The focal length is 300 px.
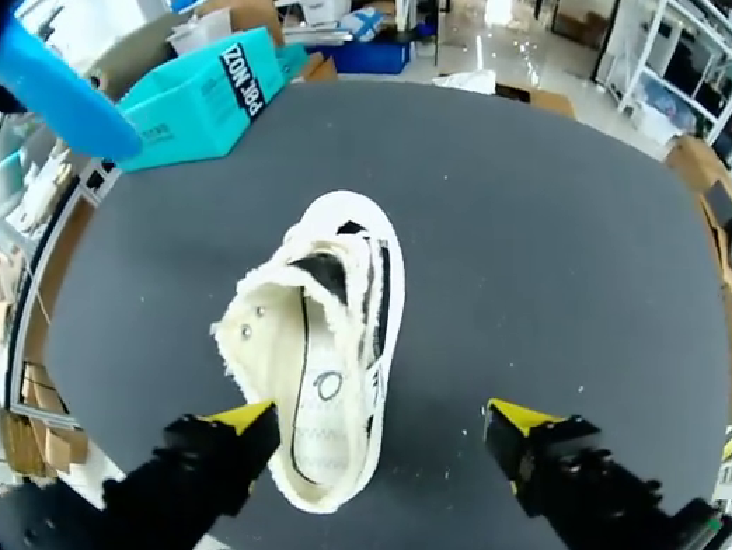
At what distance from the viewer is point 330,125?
395 millimetres

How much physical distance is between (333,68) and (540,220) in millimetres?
1902

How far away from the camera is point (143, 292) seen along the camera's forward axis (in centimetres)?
31.0

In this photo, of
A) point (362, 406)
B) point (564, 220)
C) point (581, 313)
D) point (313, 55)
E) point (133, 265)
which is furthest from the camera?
point (313, 55)

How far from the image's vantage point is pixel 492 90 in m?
1.06

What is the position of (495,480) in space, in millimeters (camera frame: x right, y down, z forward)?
(104, 166, 179)

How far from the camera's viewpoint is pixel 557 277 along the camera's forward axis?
250 mm

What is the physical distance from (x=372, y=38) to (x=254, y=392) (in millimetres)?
2296

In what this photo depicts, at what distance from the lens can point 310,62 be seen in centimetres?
143.5

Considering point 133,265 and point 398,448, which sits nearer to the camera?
point 398,448

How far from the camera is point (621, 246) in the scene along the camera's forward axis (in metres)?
0.26

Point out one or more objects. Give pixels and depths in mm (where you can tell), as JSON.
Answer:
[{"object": "shoe", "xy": [317, 354], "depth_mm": 213}, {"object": "shoebox", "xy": [198, 100], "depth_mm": 304}, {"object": "insole", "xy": [58, 89]}]

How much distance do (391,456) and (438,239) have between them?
20.4 cm

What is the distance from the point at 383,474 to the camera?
19.6cm

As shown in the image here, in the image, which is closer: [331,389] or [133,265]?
[331,389]

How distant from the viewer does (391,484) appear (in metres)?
0.19

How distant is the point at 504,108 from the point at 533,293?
0.33m

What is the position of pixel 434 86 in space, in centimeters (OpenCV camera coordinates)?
(11.3, -33.0, 42.7)
